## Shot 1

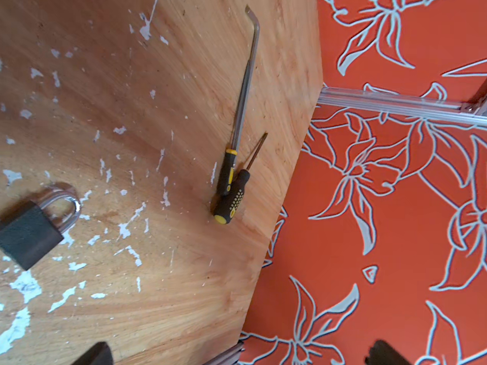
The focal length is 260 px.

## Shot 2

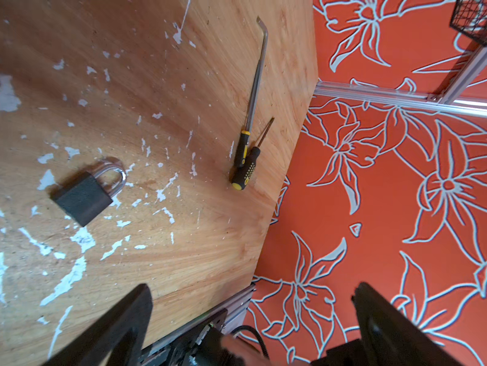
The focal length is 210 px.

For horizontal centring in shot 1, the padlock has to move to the right.
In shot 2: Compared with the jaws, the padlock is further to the left in the image.
